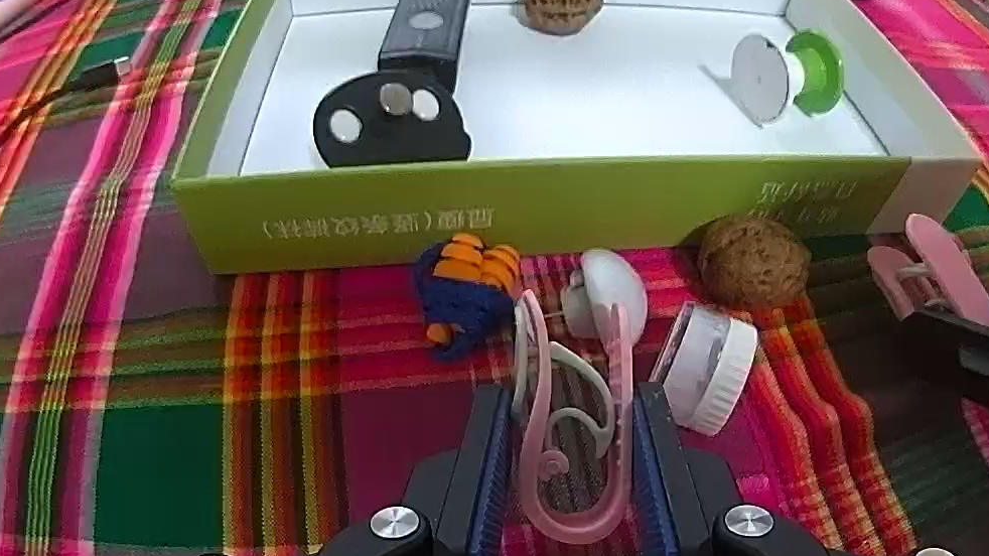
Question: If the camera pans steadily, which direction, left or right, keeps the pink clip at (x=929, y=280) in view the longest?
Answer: right

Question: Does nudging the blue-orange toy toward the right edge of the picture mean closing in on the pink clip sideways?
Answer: yes

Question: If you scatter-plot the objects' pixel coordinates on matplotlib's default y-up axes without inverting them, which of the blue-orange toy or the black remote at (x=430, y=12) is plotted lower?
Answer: the black remote

